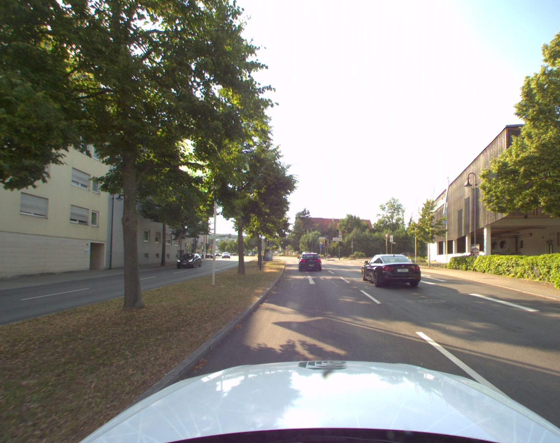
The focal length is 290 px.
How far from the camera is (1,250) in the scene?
17.8 metres

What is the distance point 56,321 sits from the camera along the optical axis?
21.2 ft

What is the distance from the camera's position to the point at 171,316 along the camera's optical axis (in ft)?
21.5

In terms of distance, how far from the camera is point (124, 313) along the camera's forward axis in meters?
6.64

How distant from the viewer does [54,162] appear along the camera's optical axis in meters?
4.87

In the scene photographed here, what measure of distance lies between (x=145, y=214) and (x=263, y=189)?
18125mm

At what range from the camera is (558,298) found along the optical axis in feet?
25.1

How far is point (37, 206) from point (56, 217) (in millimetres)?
1418

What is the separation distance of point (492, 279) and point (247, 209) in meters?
15.5

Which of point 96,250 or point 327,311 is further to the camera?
point 96,250

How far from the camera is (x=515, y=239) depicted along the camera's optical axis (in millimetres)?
26680

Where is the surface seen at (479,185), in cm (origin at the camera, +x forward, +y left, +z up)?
(1137, -831, 148)

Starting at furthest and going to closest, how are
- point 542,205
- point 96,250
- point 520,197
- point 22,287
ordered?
1. point 96,250
2. point 22,287
3. point 520,197
4. point 542,205

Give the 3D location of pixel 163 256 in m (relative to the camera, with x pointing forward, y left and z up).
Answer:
(39.37, 14.47, -4.50)

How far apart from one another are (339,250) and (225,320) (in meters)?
67.7

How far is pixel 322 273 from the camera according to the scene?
2015cm

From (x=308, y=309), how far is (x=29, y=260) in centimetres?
1948

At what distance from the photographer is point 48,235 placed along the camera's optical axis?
20.9 m

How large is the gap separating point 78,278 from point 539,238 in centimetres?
3548

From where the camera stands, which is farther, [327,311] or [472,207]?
[472,207]

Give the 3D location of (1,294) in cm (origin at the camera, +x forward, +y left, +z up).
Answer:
(1293, 1079, -294)

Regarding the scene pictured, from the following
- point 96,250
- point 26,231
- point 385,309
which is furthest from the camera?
point 96,250
